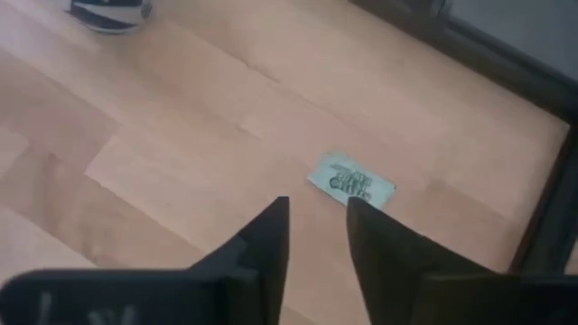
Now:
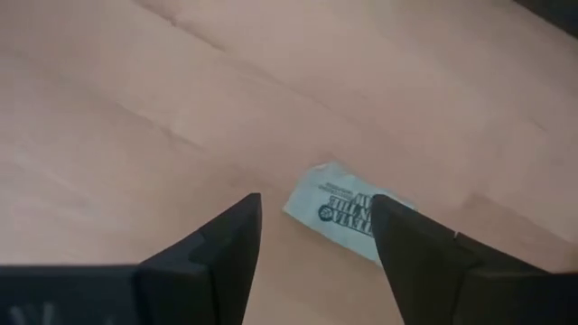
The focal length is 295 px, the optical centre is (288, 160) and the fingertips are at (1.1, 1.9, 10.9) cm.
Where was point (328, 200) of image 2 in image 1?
[336, 174]
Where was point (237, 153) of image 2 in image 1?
[281, 143]
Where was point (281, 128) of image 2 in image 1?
[309, 129]
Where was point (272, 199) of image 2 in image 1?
[301, 172]
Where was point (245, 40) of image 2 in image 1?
[291, 76]
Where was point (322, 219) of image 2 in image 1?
[332, 187]
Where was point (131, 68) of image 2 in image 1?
[220, 90]
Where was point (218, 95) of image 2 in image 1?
[271, 108]
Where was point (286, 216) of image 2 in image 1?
[309, 183]
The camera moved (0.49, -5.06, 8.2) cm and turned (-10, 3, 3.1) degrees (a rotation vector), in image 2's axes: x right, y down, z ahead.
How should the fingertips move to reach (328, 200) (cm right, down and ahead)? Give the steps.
Same point in image 1: (336, 174)
Lens distortion: small
Without the rotation = (336, 174) rotated by (10, -3, -3.1) degrees = (320, 120)
Shift in y = 120 − 200 = -80 px
Pixels from centre = 120 − 160 = -40 px
Depth = (focal length × move down − pixels from centre × move ahead) / shift = (295 × (-5.06) − (-40) × 8.2) / (-80) = (-1492.7 − (-328)) / (-80) = -1164.7 / (-80) = 14.6 cm
Right of the camera = (x − centre x) × depth / focal length = (328 − 288) × 14.6 / 295 = 2.0 cm
Down from the camera = (y − centre y) × depth / focal length = (200 − 160) × 14.6 / 295 = 2.0 cm
Offset = (right, down, depth) − fingertips = (2.0, 2.0, 14.6) − (1.1, 1.9, 10.9) = (0.9, 0.1, 3.7) cm
Between the fingers? no
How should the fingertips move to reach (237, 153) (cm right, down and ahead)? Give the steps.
Same point in image 1: (281, 143)
Lens distortion: small
Without the rotation = (281, 143) rotated by (10, -3, -3.1) degrees = (263, 91)
Shift in y = 91 − 153 = -62 px
Pixels from centre = 91 − 160 = -69 px
Depth = (focal length × move down − pixels from centre × move ahead) / shift = (295 × (-5.06) − (-69) × 8.2) / (-62) = (-1492.7 − (-565.8)) / (-62) = -926.9 / (-62) = 14.9 cm
Right of the camera = (x − centre x) × depth / focal length = (237 − 288) × 14.9 / 295 = -2.6 cm
Down from the camera = (y − centre y) × depth / focal length = (153 − 160) × 14.9 / 295 = -0.4 cm
Offset = (right, down, depth) − fingertips = (-2.6, -0.4, 14.9) − (1.1, 1.9, 10.9) = (-3.7, -2.3, 4.0) cm
Between the fingers? no
